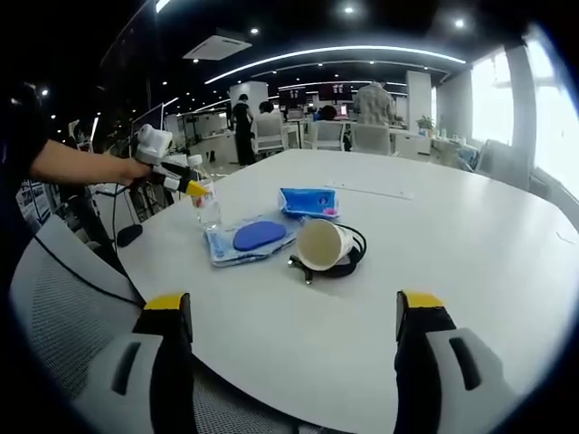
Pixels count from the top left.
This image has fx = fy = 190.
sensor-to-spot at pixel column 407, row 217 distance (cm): 41
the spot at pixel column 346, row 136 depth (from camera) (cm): 257
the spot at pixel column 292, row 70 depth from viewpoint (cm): 466
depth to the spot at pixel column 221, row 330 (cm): 21
